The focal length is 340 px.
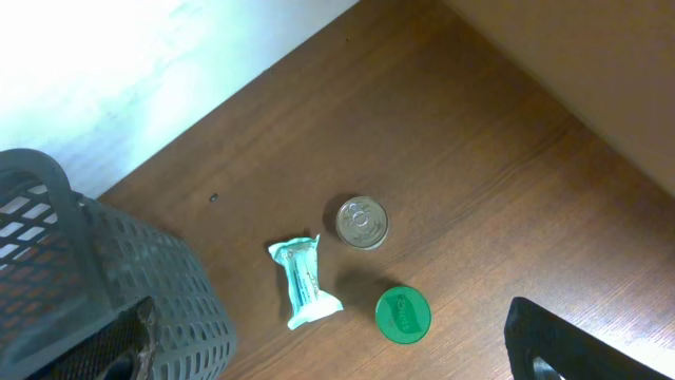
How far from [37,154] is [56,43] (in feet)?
0.542

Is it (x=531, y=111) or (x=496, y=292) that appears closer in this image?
(x=496, y=292)

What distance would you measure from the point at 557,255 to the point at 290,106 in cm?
47.1

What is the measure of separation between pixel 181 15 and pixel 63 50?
0.146 meters

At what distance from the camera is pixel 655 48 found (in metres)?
0.362

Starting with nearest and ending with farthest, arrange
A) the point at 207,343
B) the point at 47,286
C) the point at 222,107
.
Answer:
the point at 207,343 < the point at 47,286 < the point at 222,107

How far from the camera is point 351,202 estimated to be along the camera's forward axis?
0.501 meters

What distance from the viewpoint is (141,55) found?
46.8cm

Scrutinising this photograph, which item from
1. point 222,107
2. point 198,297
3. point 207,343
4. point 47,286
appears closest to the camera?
point 207,343

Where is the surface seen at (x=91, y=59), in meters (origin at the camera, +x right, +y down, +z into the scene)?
(-0.311, -0.165, 0.433)

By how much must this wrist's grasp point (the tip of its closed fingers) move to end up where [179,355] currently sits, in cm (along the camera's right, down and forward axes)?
(-14.6, 12.3, 22.7)

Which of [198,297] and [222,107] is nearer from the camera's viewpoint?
[198,297]

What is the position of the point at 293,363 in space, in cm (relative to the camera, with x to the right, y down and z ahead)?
(-5.8, 25.0, 48.8)

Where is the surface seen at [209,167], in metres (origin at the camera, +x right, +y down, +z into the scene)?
(-0.219, -0.038, 0.598)

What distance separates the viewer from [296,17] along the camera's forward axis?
1.906 feet

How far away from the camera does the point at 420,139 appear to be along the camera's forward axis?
543 millimetres

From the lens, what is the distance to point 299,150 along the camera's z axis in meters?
0.576

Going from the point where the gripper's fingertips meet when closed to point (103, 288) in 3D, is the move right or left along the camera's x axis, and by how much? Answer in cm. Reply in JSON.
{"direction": "left", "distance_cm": 18.1}

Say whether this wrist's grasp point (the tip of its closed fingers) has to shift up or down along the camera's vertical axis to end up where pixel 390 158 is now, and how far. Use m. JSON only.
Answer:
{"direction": "up", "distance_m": 0.082}

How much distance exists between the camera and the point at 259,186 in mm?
571

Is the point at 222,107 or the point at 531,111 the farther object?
the point at 222,107

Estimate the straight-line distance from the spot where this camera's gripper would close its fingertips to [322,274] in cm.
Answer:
43.0

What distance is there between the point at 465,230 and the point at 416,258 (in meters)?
0.082

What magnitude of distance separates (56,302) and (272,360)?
323 millimetres

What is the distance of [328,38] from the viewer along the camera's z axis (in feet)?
2.057

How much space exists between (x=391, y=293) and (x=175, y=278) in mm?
265

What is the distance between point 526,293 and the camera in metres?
0.460
